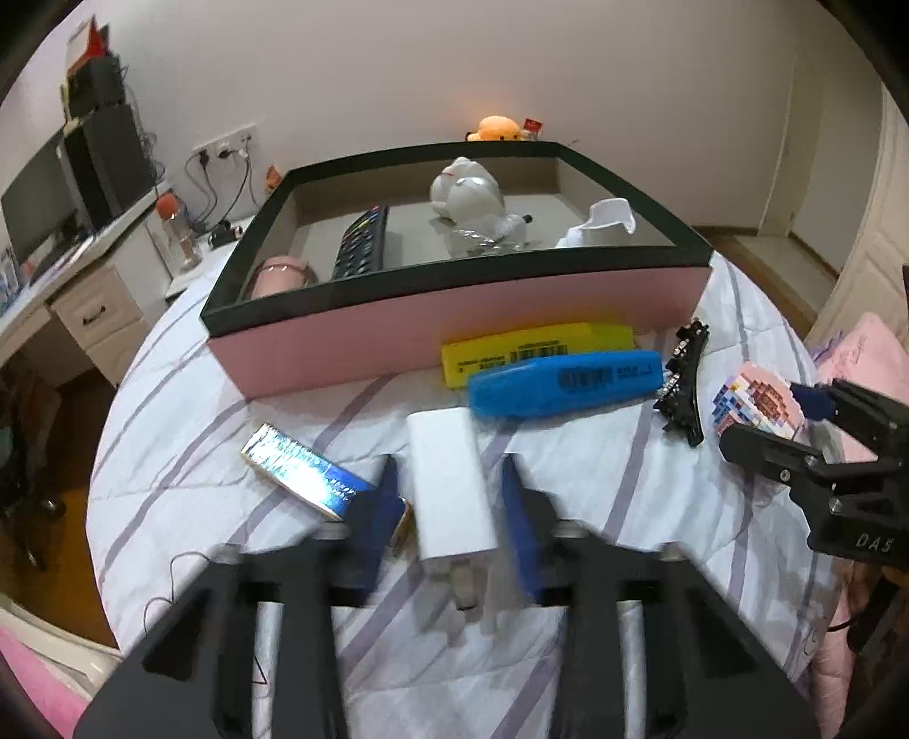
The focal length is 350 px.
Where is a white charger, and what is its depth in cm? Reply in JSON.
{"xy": [447, 494], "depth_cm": 8.7}
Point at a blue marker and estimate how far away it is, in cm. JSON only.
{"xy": [567, 380], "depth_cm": 14.8}
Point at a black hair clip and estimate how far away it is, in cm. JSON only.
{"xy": [682, 380], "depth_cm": 14.7}
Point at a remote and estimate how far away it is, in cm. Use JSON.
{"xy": [363, 244], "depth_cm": 21.3}
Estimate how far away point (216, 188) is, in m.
0.912
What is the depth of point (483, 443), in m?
0.146
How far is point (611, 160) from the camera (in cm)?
127.5
